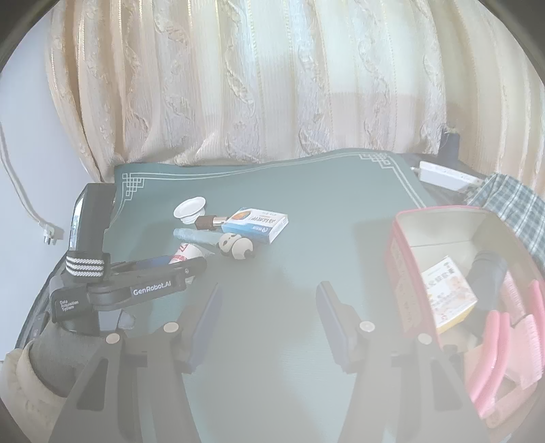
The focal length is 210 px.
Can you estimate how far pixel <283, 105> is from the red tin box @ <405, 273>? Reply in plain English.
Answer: Somewhere around 15.1 in.
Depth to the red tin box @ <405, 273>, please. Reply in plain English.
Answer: It's 6.0 in away.
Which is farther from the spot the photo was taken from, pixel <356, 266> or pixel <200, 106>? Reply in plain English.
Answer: Pixel <200, 106> is deeper.
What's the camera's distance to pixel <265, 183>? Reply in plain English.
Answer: Approximately 16.6 in.
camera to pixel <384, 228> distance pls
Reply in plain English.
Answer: Looks like 10.1 in.
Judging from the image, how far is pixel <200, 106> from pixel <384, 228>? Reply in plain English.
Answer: roughly 18.0 in
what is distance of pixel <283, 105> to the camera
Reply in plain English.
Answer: Depth: 14.8 in.
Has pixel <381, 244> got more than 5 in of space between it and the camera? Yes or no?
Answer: Yes.
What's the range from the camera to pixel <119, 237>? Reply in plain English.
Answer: I'd estimate 15.5 in.
